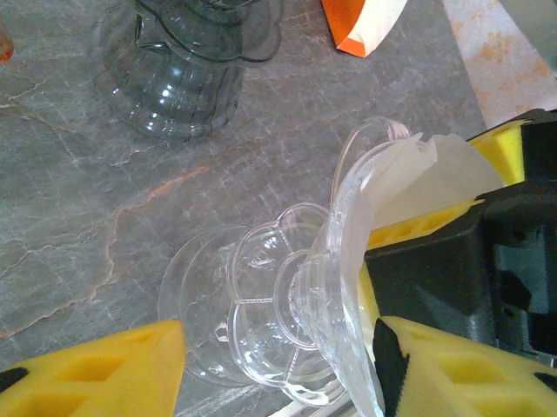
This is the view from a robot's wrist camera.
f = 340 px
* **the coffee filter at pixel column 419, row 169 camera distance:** 10.8 cm
